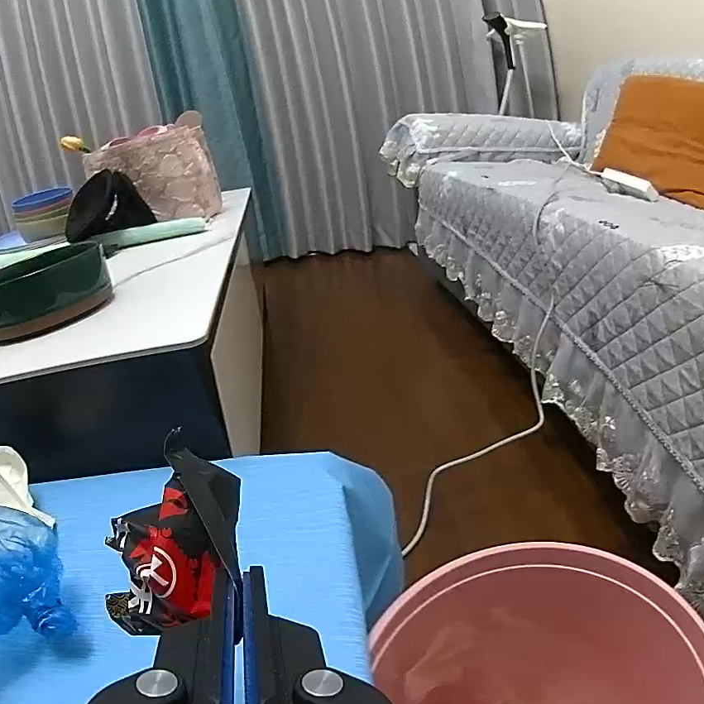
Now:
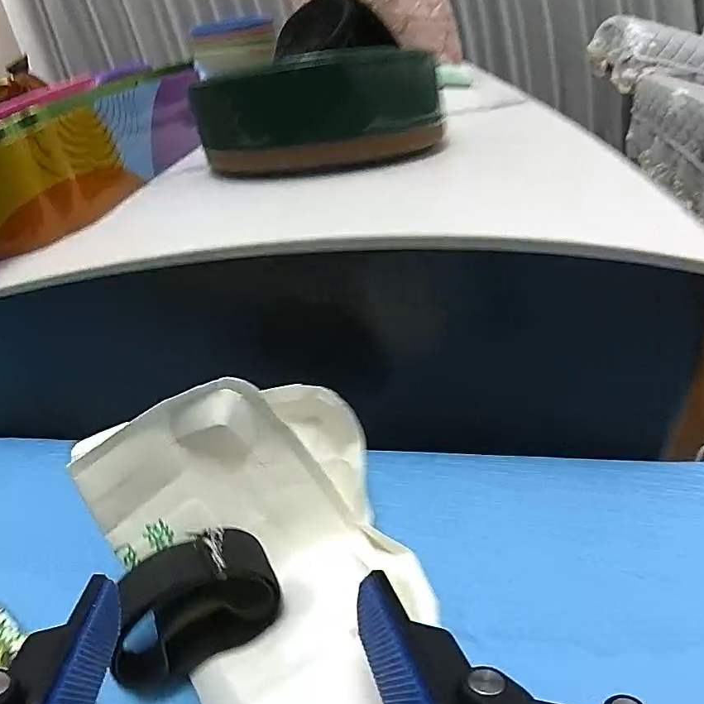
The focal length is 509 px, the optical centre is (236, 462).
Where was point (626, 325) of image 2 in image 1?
[150, 389]
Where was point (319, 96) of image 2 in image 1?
[25, 295]
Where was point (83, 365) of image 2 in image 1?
out of view
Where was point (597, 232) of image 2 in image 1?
[127, 346]
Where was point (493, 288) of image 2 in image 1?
[77, 387]
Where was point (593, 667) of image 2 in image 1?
hidden
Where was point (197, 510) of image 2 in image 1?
out of view
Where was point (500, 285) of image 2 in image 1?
[80, 385]
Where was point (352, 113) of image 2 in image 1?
[42, 302]
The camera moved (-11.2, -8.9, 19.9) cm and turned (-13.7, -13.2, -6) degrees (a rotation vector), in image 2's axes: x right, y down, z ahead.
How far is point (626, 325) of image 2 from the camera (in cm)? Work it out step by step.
In image 1: (150, 389)
Lens distortion: too large to triangulate
Depth by eye ≈ 14.0 cm
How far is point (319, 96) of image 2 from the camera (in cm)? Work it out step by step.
In image 1: (25, 295)
Lens distortion: too large to triangulate
Depth by eye ≈ 18.8 cm
